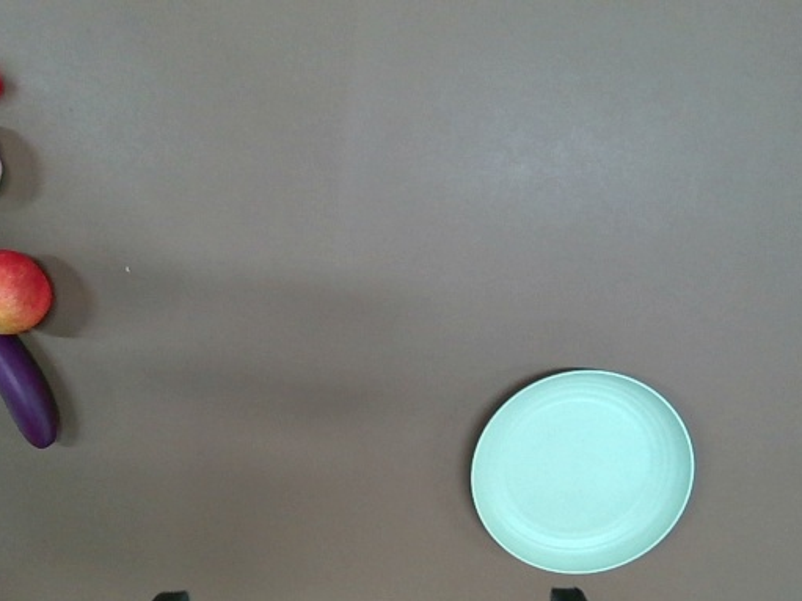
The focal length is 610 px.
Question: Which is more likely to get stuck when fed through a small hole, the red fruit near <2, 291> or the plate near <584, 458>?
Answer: The plate.

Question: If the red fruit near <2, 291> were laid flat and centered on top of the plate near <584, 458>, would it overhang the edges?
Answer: No.

